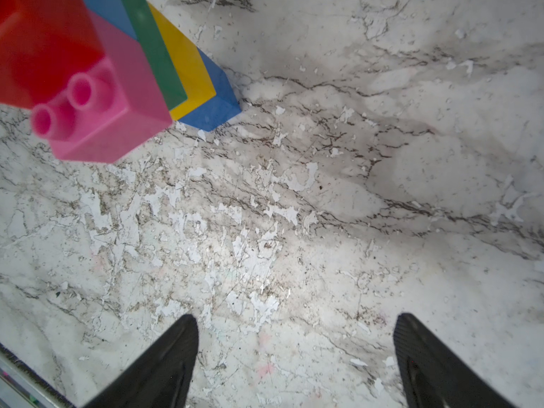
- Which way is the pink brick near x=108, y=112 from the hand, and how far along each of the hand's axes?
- left 2.0 inches / up 3.1 inches / forward 0.2 inches
